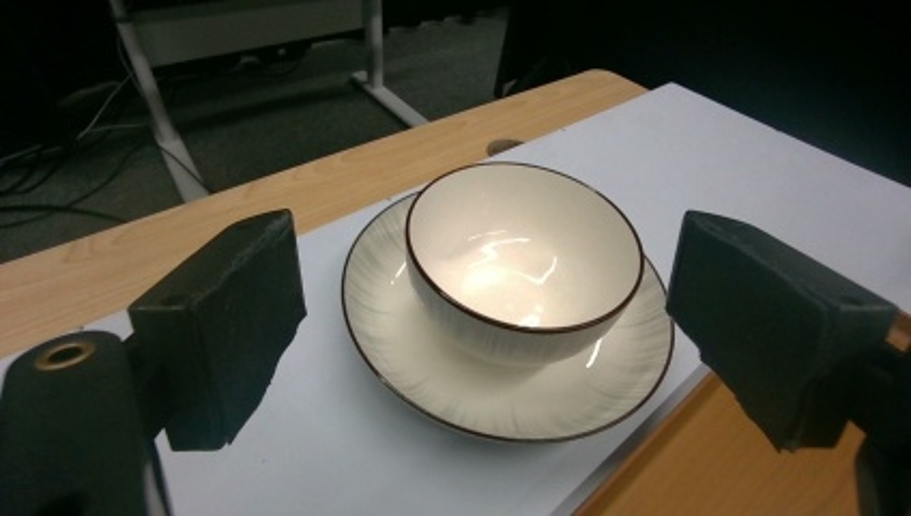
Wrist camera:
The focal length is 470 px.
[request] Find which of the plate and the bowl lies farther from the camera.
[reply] The bowl.
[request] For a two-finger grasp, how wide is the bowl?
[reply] 4.4 in.
